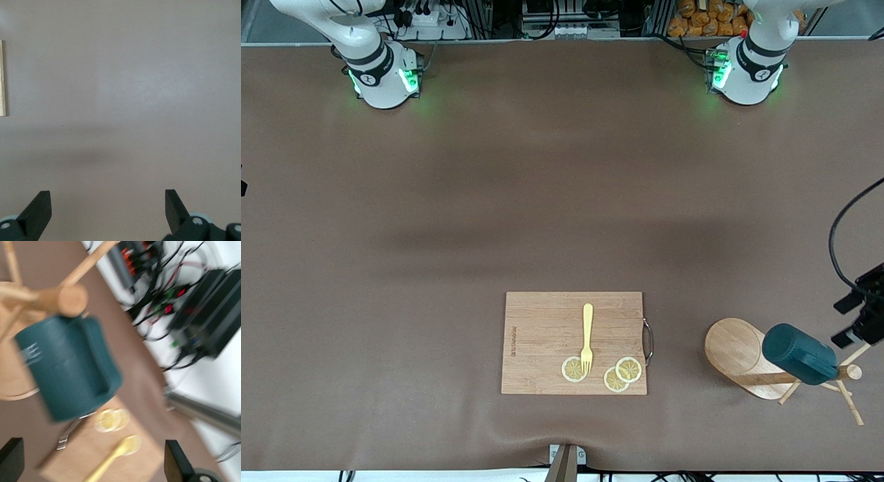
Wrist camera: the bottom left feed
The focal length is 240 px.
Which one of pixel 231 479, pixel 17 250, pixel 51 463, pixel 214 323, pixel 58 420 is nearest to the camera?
pixel 58 420

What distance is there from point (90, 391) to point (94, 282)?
1.148 ft

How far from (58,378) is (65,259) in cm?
32.9

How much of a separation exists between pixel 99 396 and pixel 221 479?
41.97 inches

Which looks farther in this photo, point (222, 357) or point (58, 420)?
point (222, 357)

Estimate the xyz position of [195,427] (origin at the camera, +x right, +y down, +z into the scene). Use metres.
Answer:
(0.264, 0.233, 0.850)

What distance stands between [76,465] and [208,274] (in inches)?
24.90

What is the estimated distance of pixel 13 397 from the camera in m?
0.449

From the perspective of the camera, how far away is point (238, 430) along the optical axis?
532 millimetres

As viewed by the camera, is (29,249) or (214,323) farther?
(214,323)

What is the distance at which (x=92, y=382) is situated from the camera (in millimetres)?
220

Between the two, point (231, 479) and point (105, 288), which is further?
point (231, 479)

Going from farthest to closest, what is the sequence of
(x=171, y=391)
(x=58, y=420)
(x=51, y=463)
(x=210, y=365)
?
(x=210, y=365), (x=171, y=391), (x=51, y=463), (x=58, y=420)

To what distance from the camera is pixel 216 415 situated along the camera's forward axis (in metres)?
0.581

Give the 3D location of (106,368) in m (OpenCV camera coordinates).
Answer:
(-0.013, 0.007, 0.212)

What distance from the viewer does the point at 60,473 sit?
0.541 m

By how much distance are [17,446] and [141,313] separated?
50.5 centimetres

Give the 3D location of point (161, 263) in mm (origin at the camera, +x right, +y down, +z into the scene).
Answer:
(94, -225, 553)

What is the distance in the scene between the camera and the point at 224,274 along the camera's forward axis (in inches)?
26.55

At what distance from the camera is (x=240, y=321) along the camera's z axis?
26.22 inches

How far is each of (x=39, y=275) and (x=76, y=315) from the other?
30.0 cm

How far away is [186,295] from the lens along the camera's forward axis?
2.261 feet

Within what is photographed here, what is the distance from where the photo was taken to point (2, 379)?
432mm
